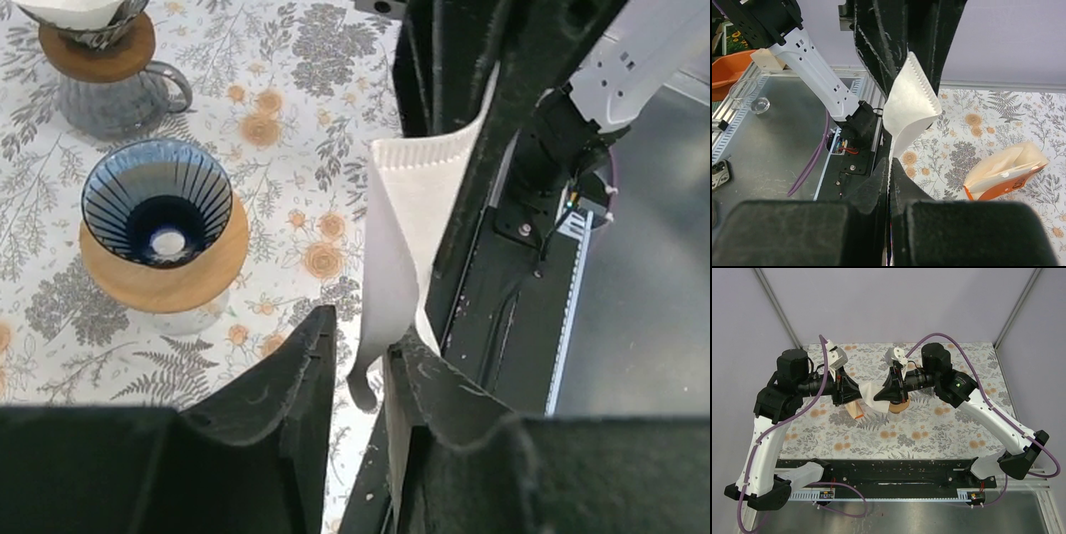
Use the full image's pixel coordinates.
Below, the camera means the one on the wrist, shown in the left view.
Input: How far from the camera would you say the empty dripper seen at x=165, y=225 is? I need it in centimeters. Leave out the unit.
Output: 43.4
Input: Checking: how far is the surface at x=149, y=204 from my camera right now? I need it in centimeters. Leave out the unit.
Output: 41.5
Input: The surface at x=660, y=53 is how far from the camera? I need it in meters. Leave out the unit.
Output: 0.457
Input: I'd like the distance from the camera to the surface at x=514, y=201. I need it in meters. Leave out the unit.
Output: 0.652
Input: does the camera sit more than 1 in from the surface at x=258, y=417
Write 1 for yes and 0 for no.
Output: 1
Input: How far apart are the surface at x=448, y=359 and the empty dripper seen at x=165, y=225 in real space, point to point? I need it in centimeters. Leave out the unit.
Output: 30.9
